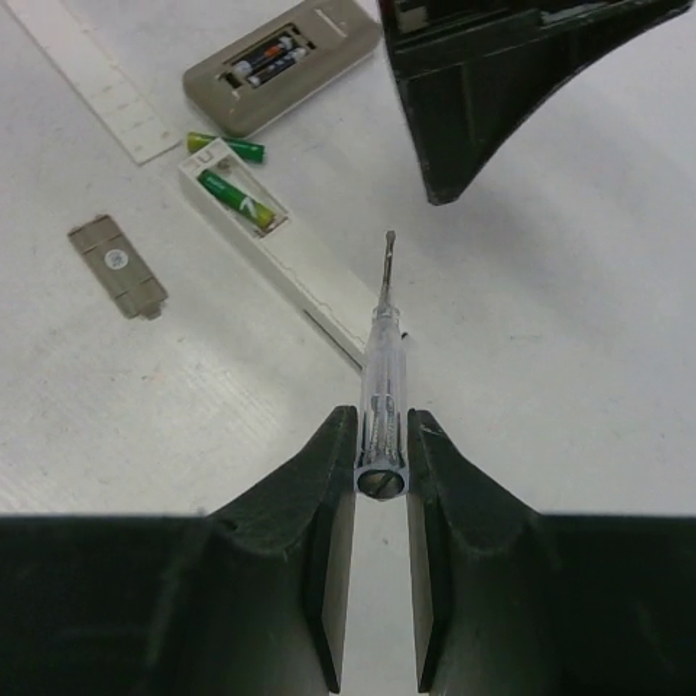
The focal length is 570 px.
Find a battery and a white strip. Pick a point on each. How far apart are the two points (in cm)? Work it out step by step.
Battery: at (270, 51), depth ≈ 33.4 cm
White strip: at (51, 25), depth ≈ 32.1 cm
Difference across the image ≈ 12.2 cm
Depth difference = 33.4 - 32.1 = 1.3 cm
Distance = √(difference across the image² + depth difference²) = √(12.2² + 1.3²) = 12.3 cm
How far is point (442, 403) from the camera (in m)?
0.328
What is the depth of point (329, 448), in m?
0.108
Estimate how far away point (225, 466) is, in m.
0.286
